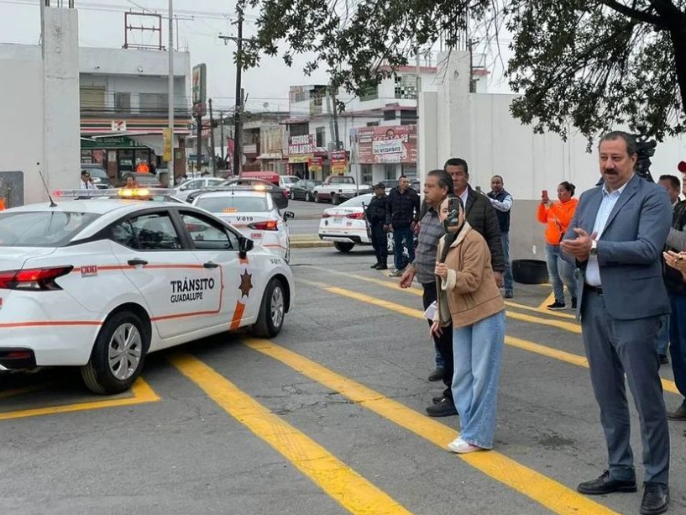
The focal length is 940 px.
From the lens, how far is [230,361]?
9266 mm

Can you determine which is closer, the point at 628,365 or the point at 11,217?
the point at 628,365

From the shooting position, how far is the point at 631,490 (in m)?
5.19

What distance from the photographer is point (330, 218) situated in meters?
21.7

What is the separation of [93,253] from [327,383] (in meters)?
2.26

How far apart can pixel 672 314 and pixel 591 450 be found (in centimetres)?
130

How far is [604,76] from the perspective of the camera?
15.0 meters

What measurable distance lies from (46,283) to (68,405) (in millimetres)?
1053

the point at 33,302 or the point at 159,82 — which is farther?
the point at 159,82

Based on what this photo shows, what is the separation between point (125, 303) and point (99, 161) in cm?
5177

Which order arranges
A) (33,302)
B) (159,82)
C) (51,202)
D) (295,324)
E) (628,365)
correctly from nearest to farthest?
(628,365), (33,302), (51,202), (295,324), (159,82)

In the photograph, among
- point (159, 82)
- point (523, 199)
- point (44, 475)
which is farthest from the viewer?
point (159, 82)

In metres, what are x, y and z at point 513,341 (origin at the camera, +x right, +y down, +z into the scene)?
(1.84, 0.91, 10.10)

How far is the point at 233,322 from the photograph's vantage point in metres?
9.65

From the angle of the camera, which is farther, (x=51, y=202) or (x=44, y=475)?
(x=51, y=202)

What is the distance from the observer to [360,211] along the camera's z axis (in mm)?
21498

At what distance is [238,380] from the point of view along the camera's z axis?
333 inches

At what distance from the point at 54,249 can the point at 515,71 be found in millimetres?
9751

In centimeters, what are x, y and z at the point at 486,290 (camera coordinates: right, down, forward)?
(93, 21, 604)

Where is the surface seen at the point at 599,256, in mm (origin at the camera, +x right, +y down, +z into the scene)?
(1335, -4, 4845)

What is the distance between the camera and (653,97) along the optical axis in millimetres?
15663

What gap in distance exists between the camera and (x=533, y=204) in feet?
59.5

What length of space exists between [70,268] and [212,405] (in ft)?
5.01
